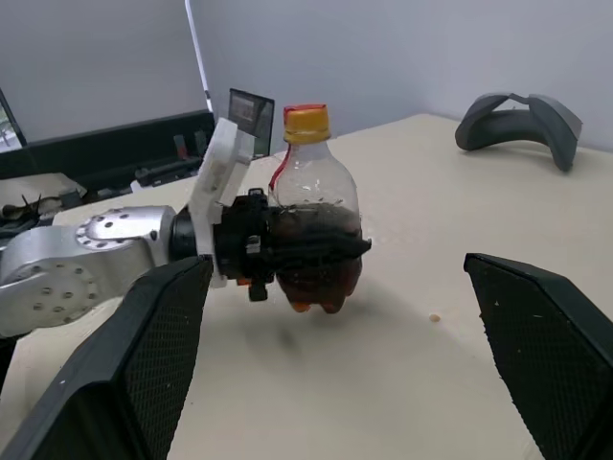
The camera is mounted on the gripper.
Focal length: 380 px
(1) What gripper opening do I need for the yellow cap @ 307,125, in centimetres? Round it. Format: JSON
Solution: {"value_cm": 3}
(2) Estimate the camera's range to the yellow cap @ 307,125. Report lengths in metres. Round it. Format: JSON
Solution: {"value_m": 0.25}
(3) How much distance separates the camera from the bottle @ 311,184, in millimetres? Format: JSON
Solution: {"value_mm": 270}
